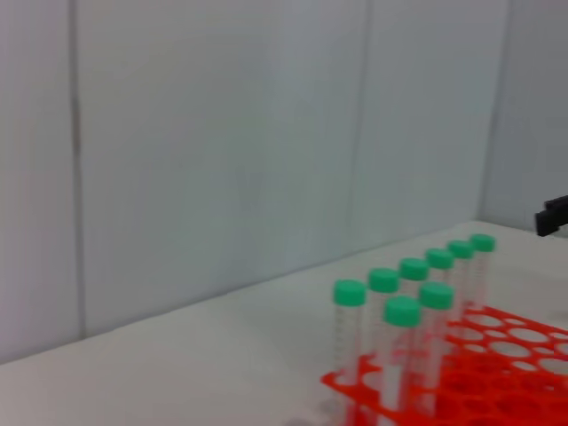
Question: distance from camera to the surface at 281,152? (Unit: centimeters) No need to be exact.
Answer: ~63 cm.

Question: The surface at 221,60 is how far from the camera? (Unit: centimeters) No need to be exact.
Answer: ~55 cm.

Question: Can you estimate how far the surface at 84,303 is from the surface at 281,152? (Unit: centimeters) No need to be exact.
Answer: ~27 cm.

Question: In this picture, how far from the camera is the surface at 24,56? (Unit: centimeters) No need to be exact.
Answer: ~42 cm.

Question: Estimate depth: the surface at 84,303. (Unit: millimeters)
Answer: ~502 mm.

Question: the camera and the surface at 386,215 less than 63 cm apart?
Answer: No.

